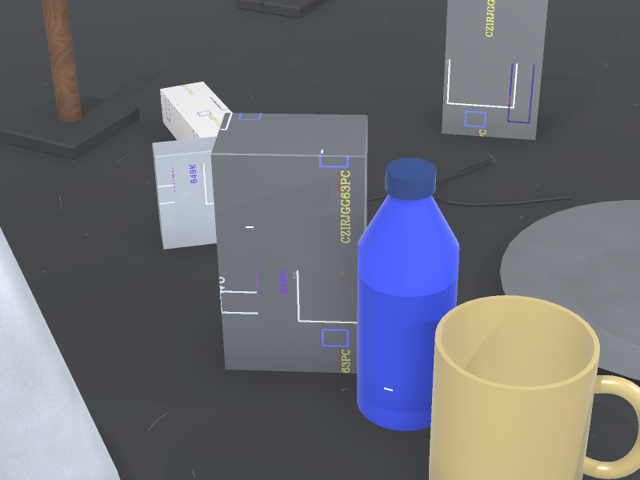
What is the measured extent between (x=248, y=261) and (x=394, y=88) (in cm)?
52.6

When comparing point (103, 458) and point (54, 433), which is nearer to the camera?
point (54, 433)

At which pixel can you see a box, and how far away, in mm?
[290,238], 730 mm

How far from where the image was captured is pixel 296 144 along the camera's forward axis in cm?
71.2

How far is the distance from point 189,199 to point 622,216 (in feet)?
1.179

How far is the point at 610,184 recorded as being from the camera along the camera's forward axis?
1020mm

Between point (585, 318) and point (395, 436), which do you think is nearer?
point (395, 436)

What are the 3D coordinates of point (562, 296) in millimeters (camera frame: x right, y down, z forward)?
(182, 42, 849)

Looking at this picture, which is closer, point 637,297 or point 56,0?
point 637,297

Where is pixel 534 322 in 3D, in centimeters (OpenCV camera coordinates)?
(12.8, 4.9, 67.6)

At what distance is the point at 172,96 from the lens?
3.649 ft

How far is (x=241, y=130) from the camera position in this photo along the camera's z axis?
732 millimetres

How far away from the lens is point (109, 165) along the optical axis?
1.067 m

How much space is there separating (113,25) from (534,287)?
2.482 ft

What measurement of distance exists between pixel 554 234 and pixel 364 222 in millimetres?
250

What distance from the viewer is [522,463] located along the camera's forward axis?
62.1 cm

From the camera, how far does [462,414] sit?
0.622 m

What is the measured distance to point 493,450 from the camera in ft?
2.034
